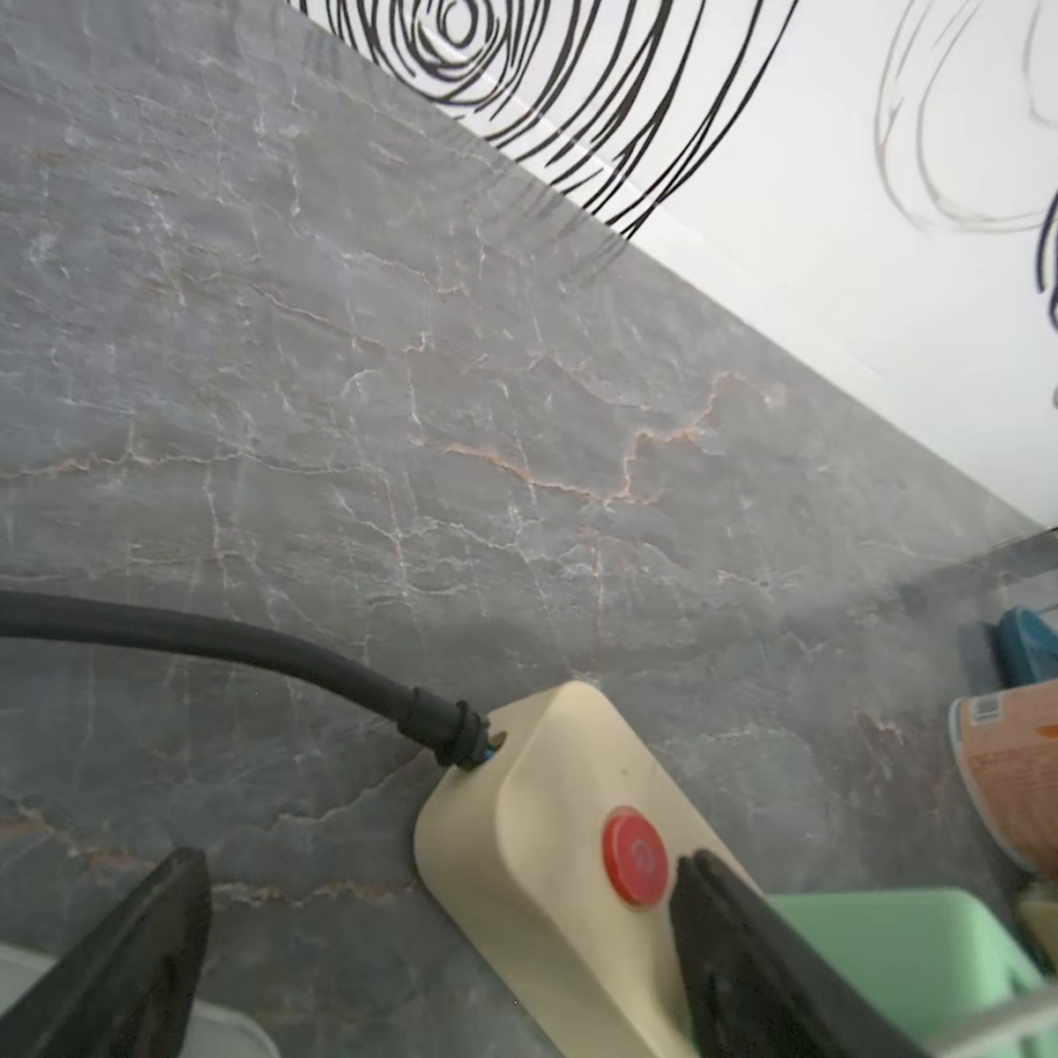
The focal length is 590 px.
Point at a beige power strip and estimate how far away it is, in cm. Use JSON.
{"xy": [529, 835], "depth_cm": 10.4}
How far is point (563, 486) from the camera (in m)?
0.20
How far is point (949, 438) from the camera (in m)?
0.50
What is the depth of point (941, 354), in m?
0.43
